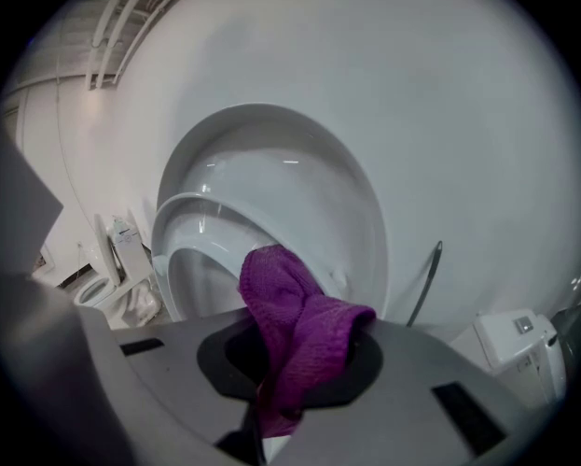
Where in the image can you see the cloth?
[294,331]

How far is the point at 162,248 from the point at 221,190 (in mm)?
154

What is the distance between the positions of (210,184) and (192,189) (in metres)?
0.041

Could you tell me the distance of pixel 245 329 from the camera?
0.065 m

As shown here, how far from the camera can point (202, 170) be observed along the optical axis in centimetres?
19.1

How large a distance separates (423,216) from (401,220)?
35 millimetres

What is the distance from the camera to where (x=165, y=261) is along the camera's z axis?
0.198 m

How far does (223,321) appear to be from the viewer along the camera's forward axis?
6.8 cm

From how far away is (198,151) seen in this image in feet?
0.582

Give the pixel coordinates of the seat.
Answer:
(191,213)

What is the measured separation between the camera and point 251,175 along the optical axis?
0.586ft

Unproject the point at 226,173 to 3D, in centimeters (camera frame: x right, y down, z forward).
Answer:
(-9.3, -8.6, 18.6)

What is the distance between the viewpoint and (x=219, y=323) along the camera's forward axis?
6.6cm

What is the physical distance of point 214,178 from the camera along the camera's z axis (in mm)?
191

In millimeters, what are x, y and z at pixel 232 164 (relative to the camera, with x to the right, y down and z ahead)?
(-82, -97, 182)
